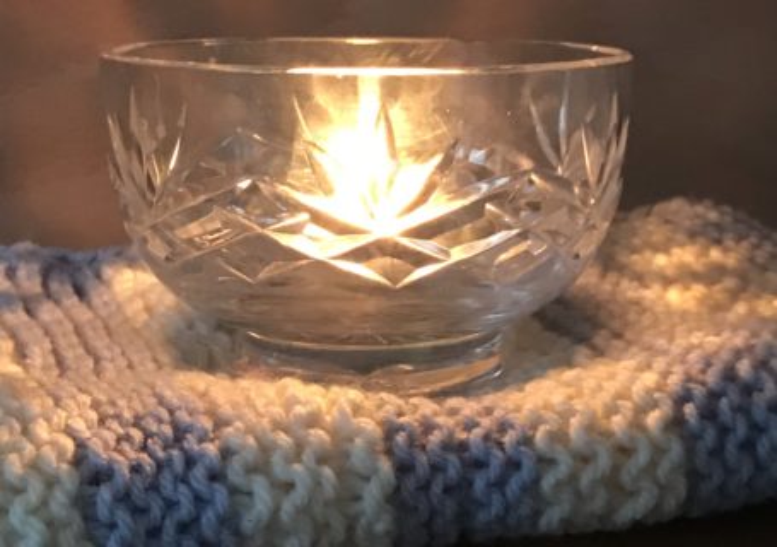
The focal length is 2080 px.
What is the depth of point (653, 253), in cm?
48.4
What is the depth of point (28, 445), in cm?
36.6
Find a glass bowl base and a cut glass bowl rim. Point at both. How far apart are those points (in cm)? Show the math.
Glass bowl base: at (381, 361), depth: about 42.5 cm
Cut glass bowl rim: at (408, 69), depth: about 42.1 cm
Difference across the image: about 6.0 cm
Depth difference = 42.5 - 42.1 = 0.4 cm
Total distance = sqrt(difference across the image^2 + depth difference^2) = sqrt(6.0^2 + 0.4^2) = 6.0 cm
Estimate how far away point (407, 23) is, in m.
0.505
